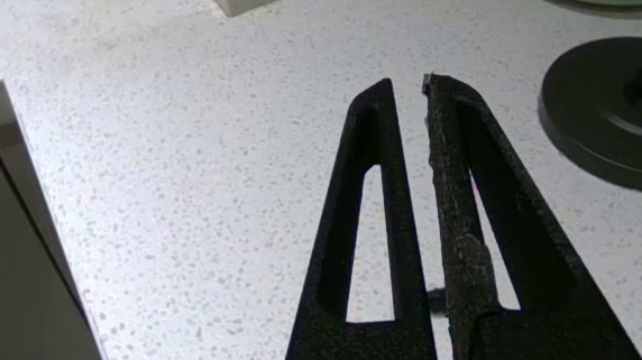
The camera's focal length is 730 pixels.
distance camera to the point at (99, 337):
38.6 centimeters
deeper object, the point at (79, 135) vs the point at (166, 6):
the point at (166, 6)
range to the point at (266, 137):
47.5 centimeters
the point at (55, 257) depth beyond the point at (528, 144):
23.2 centimeters
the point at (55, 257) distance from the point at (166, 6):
25.6 centimeters
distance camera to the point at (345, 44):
53.6 centimeters
